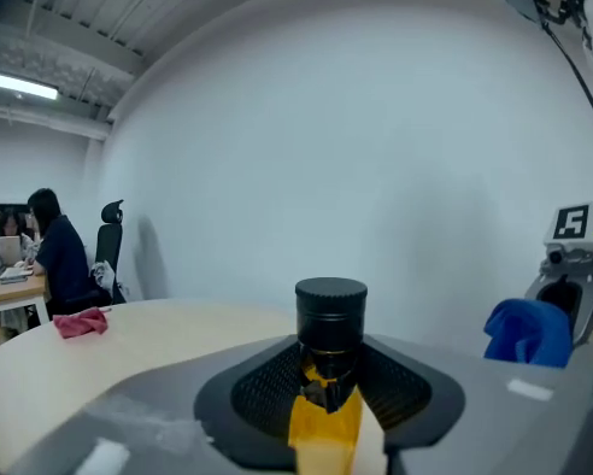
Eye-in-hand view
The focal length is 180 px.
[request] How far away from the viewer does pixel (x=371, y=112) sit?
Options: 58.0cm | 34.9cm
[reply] 58.0cm
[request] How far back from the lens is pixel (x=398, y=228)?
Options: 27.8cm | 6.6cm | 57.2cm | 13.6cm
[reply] 57.2cm
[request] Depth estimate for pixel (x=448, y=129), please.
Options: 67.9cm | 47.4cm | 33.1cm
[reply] 47.4cm
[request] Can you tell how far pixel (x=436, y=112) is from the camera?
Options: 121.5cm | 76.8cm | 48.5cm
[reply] 48.5cm
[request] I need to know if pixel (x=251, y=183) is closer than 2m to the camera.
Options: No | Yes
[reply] Yes
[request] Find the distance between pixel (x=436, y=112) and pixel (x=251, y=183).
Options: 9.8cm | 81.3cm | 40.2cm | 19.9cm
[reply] 81.3cm
